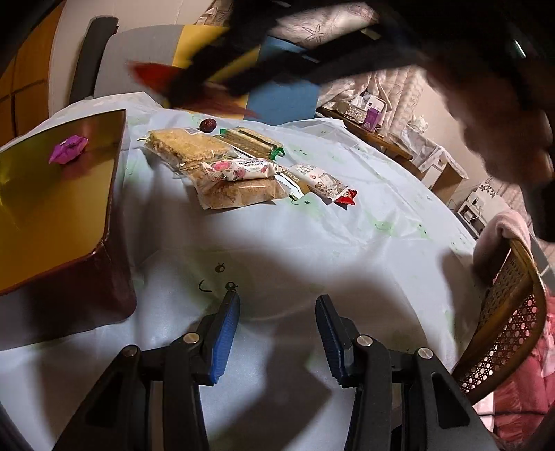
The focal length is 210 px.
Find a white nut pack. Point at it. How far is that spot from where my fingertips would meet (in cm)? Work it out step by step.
Where the fingertips would meet: pixel (275, 297), depth ~ 13.1 cm
White nut pack: pixel (322, 180), depth ~ 27.7 cm
Forward = object depth - fingertip depth = 27.7 - 13.1 = 14.6 cm
Right of the fingertips ~ 6.4 cm
Down from the fingertips ~ -11.9 cm
Straight-line distance = sqrt(forward**2 + right**2 + down**2) = sqrt(14.6**2 + 6.4**2 + (-11.9)**2) = 19.9 cm
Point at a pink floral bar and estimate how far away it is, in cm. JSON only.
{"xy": [239, 170], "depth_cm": 17.5}
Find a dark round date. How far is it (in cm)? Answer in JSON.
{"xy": [208, 125], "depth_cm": 30.7}
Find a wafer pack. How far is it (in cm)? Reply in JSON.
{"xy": [249, 140], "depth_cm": 30.3}
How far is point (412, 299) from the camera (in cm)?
18.1
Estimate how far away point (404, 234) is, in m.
0.278
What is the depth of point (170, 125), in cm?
28.5
